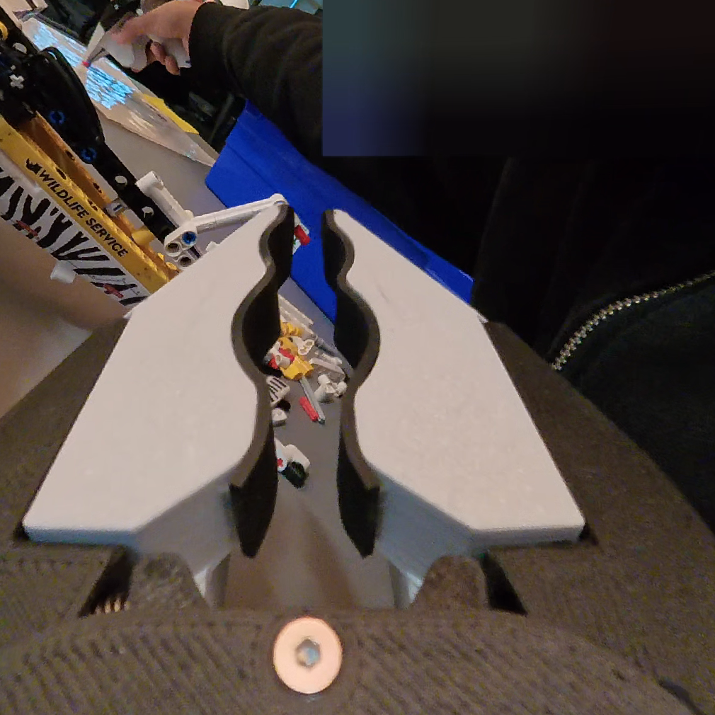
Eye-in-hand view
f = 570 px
**Please report the distance between the lens and pixel (99, 481). Roughly is fine. Don't use digits.**
Seven centimetres

**Straight-line distance, pixel (275, 579) to pixel (516, 522)? Roughly is fine. Don't use digits.**
Sixteen centimetres

**How far apart are pixel (377, 451) and pixel (71, 367) in real space, point to point? Roughly is fine. Don't use digits.**
Five centimetres

**How far is pixel (377, 451) from me, looking through this camera? Roughly is fine. Don't use digits.**
Eight centimetres

**please estimate depth for pixel (516, 522)
Roughly is fine. Don't use digits.**
Seven centimetres

